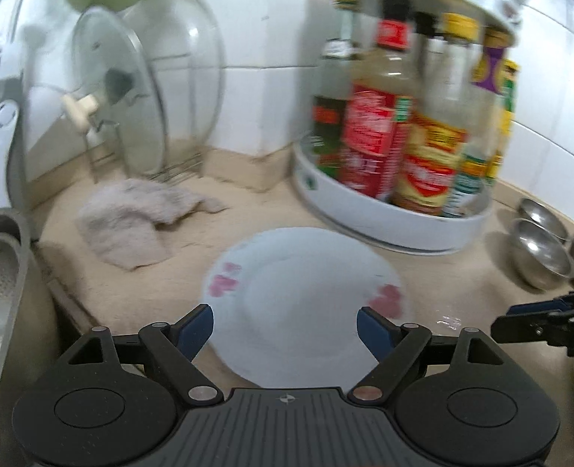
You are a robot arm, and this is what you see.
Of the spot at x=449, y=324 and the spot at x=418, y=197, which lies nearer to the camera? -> the spot at x=449, y=324
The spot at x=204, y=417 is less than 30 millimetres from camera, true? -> nope
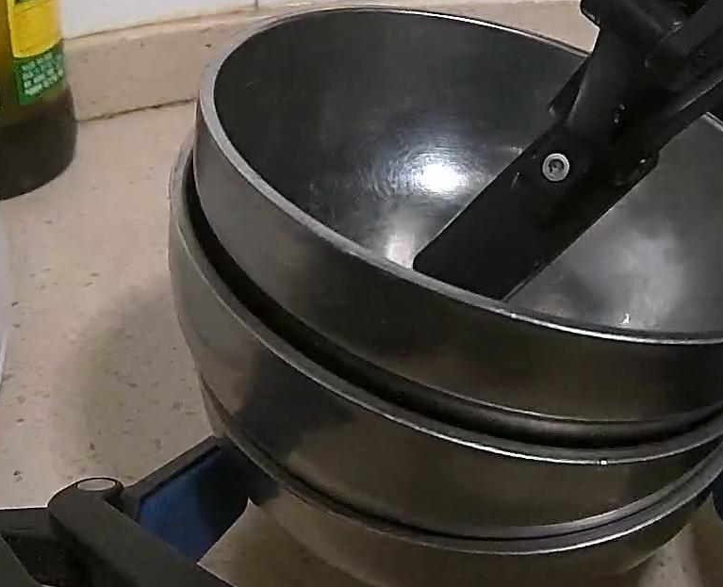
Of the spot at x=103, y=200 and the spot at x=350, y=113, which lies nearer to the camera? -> the spot at x=350, y=113
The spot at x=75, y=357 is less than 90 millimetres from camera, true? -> nope
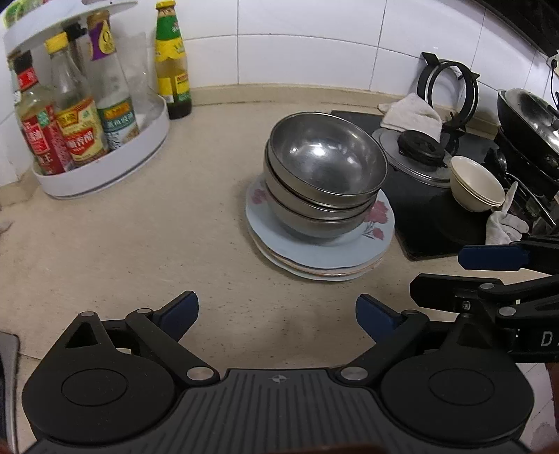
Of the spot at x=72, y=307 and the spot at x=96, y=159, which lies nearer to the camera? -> the spot at x=72, y=307
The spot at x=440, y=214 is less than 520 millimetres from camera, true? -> yep
